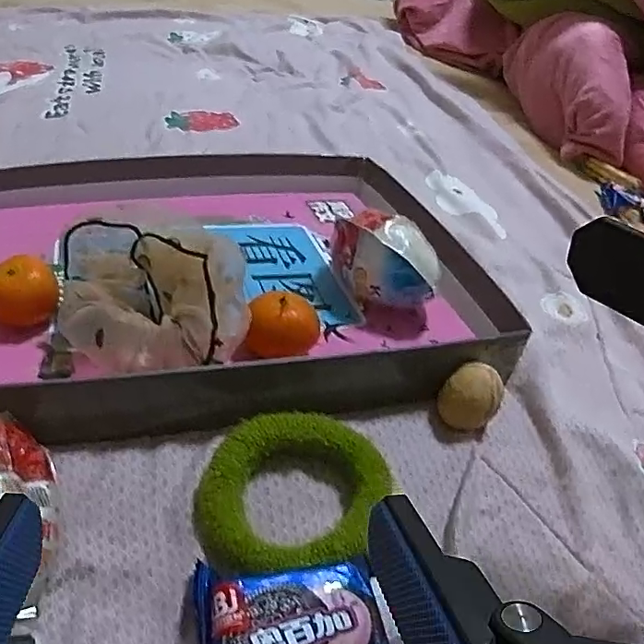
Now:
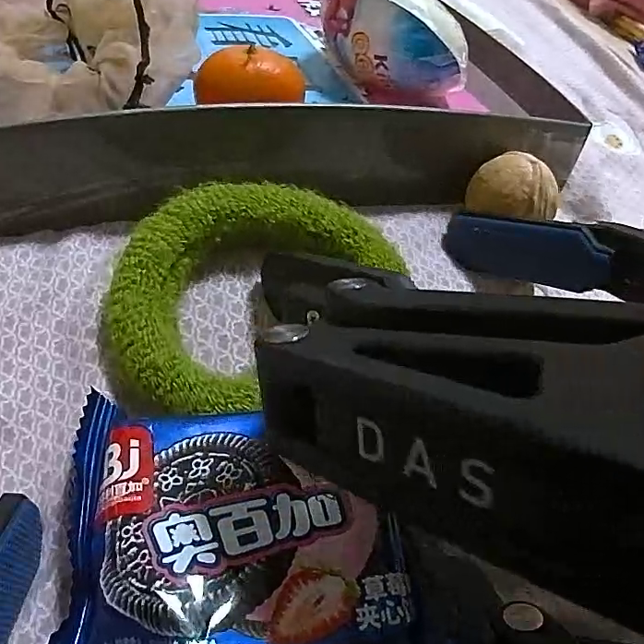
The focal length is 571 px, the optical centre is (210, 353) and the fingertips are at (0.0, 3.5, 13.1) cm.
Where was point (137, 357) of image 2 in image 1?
[224, 535]
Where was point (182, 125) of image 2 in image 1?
[241, 373]
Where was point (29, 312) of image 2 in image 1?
[144, 500]
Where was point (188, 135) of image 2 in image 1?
[244, 376]
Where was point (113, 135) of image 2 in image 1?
[195, 381]
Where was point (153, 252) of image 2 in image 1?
[229, 467]
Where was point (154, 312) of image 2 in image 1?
[233, 506]
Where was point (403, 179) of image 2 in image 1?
[391, 386]
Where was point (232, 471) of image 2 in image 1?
[288, 603]
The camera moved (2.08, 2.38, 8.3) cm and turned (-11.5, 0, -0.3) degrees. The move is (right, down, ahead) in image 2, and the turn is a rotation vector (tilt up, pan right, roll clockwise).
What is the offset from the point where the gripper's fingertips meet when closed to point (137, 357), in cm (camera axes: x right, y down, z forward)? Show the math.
In image 1: (224, 535)
Lens distortion: small
Corrected for the turn = (224, 535) rotated by (11.5, 0, 0.3) degrees = (223, 415)
Shift in x = 223 − 137 = 86 px
Pixels from centre = 223 − 210 = 13 px
Depth = (focal length × move right − pixels from centre × move ahead) / shift = (571 × 2.08 − 13 × 8.3) / 86 = (1187.68 − 107.9) / 86 = 1079.78 / 86 = 12.6 cm
Right of the camera = (x − centre x) × depth / focal length = (137 − 210) × 12.6 / 571 = -1.6 cm
Down from the camera = (y − centre y) × depth / focal length = (357 − 353) × 12.6 / 571 = 0.1 cm
From the fingertips = (right, down, depth) − fingertips = (-1.6, 0.1, 12.6) − (0.0, 3.5, 13.1) = (-1.6, -3.4, -0.5) cm
If I closed now, would that point be between the fingertips? no
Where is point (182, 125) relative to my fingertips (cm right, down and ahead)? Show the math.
In image 1: (241, 373)
Lens distortion: too large to triangulate
Depth ≈ 14.4 cm
Right of the camera ≈ -0.8 cm
Down from the camera ≈ -6.1 cm
From the fingertips = (right, down, depth) − fingertips = (-0.8, -6.1, 14.4) − (0.0, 3.5, 13.1) = (-0.8, -9.6, 1.3) cm
If I closed now, would that point be between the fingertips? no
